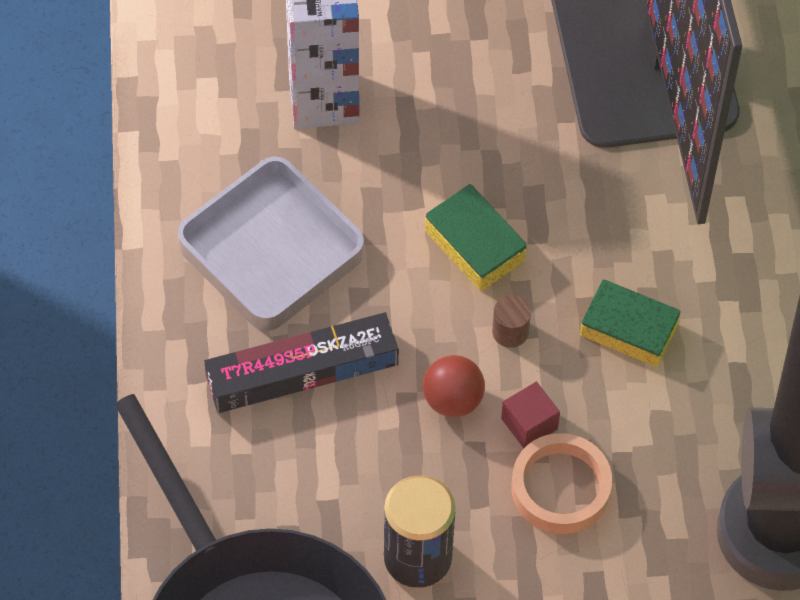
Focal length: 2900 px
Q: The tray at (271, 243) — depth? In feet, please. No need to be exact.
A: 10
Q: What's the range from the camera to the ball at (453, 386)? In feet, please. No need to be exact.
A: 9
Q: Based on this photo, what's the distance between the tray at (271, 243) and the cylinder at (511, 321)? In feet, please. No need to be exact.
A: 1
